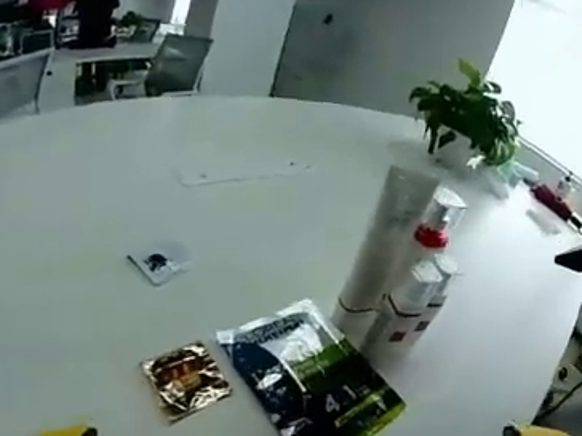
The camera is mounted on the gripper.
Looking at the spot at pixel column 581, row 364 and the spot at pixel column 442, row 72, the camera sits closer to the spot at pixel column 581, row 364.
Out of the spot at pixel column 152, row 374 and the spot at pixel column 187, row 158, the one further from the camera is the spot at pixel column 187, row 158.
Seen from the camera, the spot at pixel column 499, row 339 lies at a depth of 0.383m.
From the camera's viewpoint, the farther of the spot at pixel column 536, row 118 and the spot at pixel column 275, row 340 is the spot at pixel column 536, row 118.
